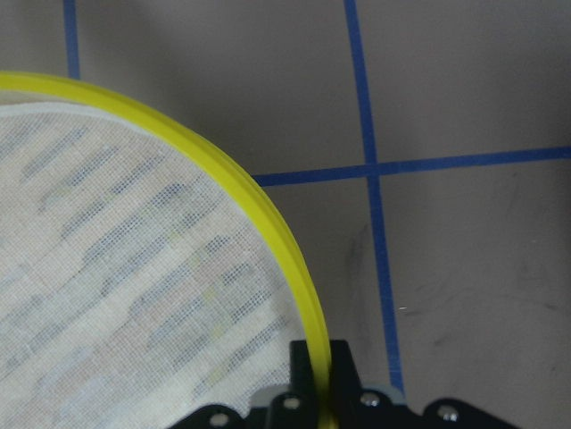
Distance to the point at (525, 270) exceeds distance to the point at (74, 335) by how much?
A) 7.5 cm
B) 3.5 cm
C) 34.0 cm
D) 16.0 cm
D)
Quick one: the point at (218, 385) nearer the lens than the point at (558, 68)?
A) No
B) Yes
B)
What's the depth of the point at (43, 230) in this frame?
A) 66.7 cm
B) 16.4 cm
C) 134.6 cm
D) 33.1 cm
B)
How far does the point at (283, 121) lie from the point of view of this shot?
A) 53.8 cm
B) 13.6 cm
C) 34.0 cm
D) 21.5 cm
C)
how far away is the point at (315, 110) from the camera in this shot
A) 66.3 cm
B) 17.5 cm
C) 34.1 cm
C)
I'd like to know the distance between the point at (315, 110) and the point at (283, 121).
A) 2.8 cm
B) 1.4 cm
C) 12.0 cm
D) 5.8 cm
A)
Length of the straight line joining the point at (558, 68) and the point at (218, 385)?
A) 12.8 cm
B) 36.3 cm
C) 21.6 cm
B)
